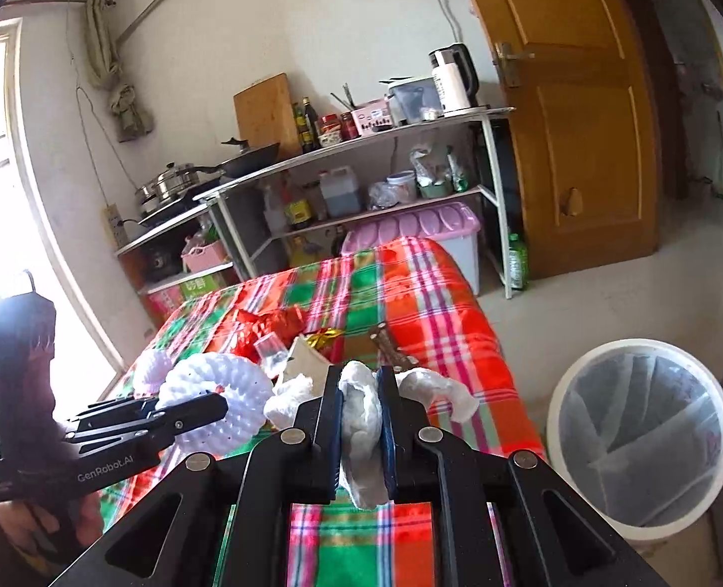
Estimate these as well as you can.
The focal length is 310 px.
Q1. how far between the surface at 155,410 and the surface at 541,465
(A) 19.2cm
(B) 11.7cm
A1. (A) 19.2cm

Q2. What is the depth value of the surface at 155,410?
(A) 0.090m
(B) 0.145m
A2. (B) 0.145m

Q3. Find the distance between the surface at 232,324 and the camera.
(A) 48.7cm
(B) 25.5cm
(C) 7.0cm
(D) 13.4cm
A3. (A) 48.7cm

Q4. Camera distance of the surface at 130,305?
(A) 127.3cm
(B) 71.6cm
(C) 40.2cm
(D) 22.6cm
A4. (A) 127.3cm

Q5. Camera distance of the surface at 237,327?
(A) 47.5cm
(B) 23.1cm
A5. (A) 47.5cm

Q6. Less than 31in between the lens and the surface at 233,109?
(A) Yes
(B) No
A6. (B) No

